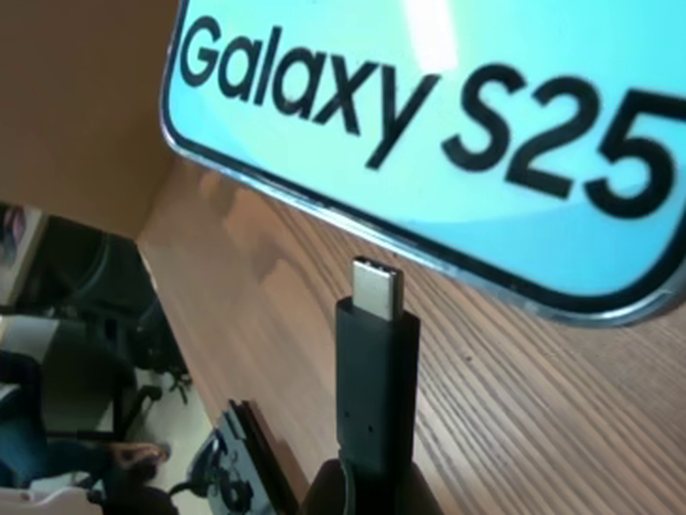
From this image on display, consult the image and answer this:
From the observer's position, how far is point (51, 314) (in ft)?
6.254

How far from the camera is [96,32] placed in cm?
69.6

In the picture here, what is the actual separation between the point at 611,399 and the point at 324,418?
0.228 m

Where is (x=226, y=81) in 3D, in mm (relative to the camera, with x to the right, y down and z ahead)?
(-14, -21, 75)

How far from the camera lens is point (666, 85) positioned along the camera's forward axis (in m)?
0.041

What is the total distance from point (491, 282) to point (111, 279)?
1890 mm

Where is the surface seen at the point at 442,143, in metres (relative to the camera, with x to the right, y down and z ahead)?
(0.009, -0.010, 0.053)

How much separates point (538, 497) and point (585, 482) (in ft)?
0.095

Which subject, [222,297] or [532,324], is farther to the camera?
[222,297]

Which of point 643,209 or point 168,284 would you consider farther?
point 168,284

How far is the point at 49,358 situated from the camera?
7.652ft

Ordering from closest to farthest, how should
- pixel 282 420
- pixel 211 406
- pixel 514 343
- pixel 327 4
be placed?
pixel 327 4 → pixel 514 343 → pixel 282 420 → pixel 211 406

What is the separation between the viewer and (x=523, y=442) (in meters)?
0.325

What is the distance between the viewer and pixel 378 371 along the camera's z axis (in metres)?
0.081

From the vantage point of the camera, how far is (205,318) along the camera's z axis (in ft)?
2.126

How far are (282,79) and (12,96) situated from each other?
0.735 meters

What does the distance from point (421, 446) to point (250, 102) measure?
0.344 meters

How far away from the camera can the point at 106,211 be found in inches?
31.70

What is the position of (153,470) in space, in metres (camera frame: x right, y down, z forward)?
(-0.687, 0.777, 2.233)

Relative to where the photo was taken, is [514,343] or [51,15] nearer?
[514,343]

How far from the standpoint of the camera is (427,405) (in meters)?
0.384

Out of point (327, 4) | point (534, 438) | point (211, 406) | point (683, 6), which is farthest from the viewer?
point (211, 406)

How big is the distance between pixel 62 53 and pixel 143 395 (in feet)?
6.250
